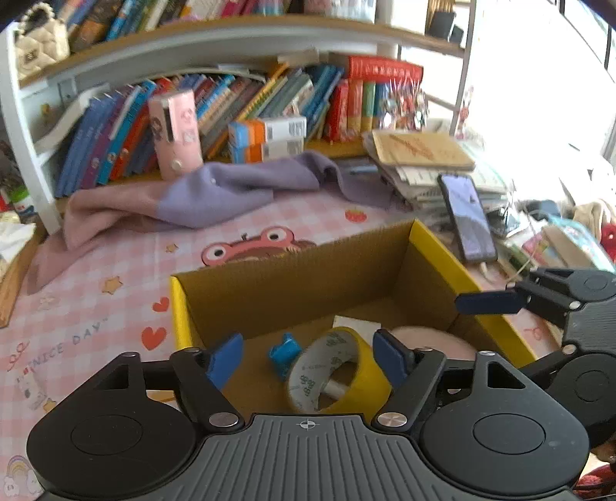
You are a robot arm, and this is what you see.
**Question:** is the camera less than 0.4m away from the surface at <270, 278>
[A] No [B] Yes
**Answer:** [B]

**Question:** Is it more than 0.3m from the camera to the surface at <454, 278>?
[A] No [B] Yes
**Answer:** [A]

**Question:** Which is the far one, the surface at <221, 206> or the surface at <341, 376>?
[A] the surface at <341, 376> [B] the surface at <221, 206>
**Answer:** [B]

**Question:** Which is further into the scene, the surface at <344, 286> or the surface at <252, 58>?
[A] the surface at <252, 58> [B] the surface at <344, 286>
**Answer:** [A]

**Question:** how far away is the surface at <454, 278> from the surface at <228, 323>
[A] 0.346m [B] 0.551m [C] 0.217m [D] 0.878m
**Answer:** [C]

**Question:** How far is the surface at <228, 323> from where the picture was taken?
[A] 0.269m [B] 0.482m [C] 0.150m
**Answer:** [A]

